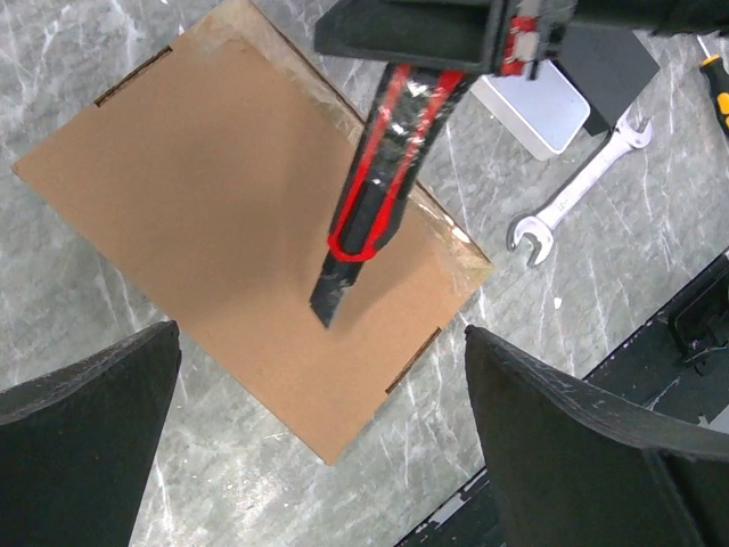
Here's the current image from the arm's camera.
**Question:** Give a pixel on the red-and-black utility knife, and its distance along the optical axis in m. If it isn't there, say unknown.
**Answer:** <371, 194>, 0.237 m

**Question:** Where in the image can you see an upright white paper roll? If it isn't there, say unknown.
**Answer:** unknown

